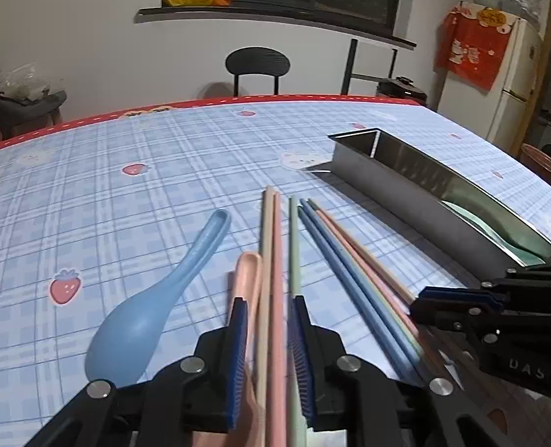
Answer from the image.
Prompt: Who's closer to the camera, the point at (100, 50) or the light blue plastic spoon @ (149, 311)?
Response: The light blue plastic spoon @ (149, 311).

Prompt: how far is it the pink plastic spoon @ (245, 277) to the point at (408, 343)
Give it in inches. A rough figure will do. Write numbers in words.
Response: Four inches.

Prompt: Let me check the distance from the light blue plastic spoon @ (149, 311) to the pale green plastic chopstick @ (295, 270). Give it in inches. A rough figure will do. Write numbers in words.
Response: Four inches.

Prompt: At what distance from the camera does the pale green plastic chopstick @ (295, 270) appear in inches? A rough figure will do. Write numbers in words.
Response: Eight inches.

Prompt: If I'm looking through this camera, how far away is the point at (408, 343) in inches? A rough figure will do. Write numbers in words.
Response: Six inches.

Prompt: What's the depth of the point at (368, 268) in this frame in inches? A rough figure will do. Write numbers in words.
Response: Eight inches.

